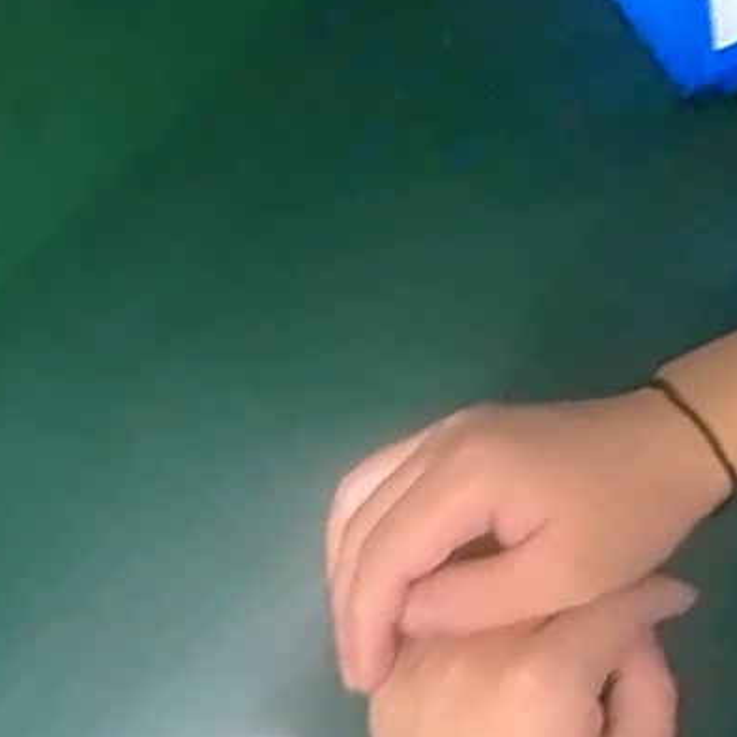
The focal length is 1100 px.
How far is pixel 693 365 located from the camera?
0.382 metres

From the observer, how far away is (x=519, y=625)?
325mm

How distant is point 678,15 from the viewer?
0.405m

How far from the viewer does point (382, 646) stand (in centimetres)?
32.9

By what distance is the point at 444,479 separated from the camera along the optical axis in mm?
328

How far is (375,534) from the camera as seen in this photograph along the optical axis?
334 mm

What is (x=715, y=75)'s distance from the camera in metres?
0.416

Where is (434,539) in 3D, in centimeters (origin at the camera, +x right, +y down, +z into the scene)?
(2.0, 5.1, 32.9)

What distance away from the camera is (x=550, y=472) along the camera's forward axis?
33.1 cm

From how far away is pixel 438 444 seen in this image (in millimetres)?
338
